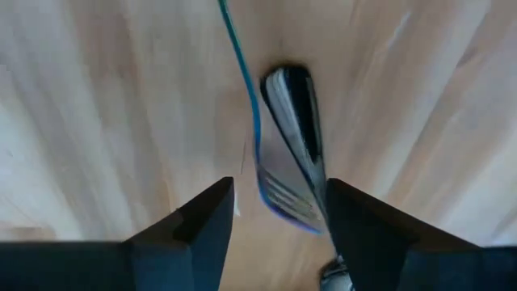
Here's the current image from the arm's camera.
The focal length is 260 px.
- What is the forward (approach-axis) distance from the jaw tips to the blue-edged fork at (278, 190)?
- 1.9 centimeters or so.
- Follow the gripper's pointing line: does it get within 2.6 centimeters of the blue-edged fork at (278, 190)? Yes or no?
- Yes.
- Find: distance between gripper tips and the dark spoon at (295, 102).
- About 3.6 centimeters.
